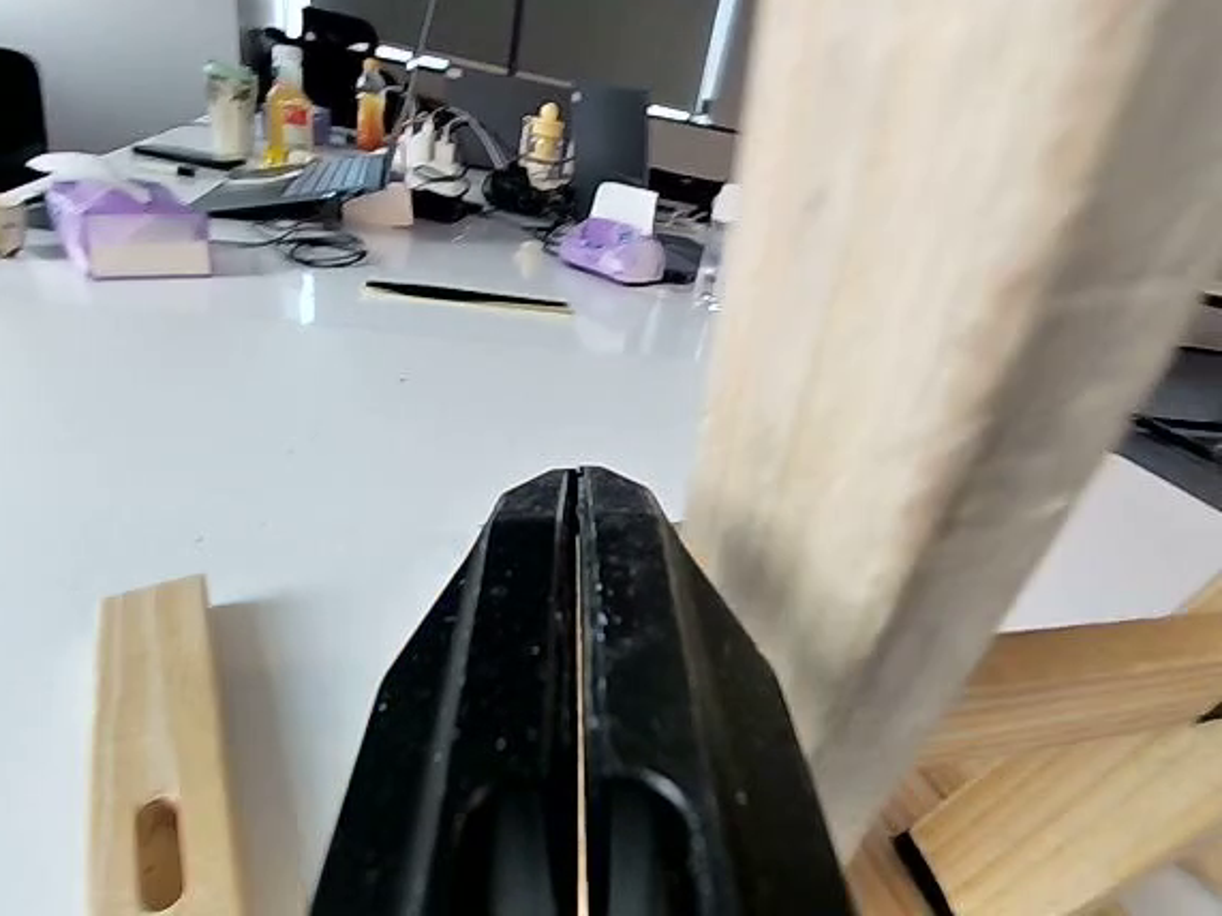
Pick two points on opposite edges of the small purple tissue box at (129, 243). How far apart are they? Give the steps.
Actual size ≈ 6.6 cm
Edges: (129, 195), (129, 277)
Size in the image = 277 − 195 = 82 px
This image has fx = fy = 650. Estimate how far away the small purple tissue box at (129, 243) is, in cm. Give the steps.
Depth = focal length × actual size ÷ size in the image = 650 × 6.6 ÷ 82 = 52.3 cm
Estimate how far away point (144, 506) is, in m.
0.306
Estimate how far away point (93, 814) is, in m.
0.169
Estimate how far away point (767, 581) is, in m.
0.095
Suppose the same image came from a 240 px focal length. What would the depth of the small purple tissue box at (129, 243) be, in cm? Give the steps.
Depth = focal length × actual size ÷ size in the image = 240 × 6.6 ÷ 82 = 19.3 cm
